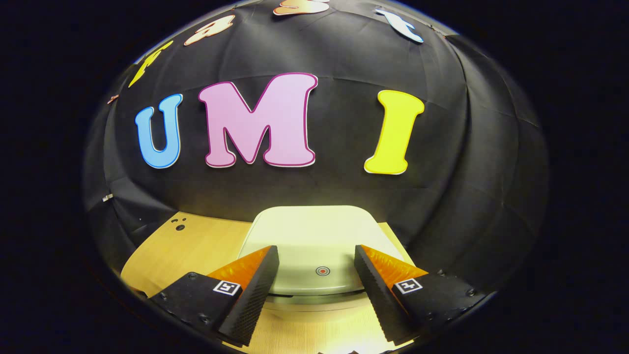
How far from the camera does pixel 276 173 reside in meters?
0.47

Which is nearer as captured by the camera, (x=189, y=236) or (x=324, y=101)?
(x=324, y=101)

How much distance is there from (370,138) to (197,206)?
0.76m

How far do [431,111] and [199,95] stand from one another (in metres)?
0.72

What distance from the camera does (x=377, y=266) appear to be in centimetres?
10.0

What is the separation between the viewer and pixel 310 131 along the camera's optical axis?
0.40m

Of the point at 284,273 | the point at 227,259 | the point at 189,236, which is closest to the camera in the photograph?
the point at 284,273

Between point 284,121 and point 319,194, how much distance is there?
278 mm

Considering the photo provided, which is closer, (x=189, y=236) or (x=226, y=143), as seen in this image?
(x=226, y=143)

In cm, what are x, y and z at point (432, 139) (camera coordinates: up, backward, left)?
(16.0, -40.0, -39.3)

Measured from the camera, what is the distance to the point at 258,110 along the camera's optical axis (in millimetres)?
363

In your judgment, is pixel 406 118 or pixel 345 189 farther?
pixel 345 189

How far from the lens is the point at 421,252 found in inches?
22.10

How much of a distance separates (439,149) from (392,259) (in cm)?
52.7

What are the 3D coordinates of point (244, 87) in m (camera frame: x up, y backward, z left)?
(0.292, -0.323, 0.188)

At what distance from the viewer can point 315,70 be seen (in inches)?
12.26

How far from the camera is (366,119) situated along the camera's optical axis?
0.38 meters

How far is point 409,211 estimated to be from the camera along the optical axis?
1.828 ft

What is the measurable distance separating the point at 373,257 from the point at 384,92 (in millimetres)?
437

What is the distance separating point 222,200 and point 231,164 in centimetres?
20.3

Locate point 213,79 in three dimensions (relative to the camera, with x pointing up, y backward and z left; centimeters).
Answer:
(34.2, -29.2, 29.8)

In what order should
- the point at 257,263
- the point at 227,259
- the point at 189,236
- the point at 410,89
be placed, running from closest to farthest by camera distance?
the point at 257,263 → the point at 410,89 → the point at 227,259 → the point at 189,236

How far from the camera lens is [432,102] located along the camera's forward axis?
33.3 cm
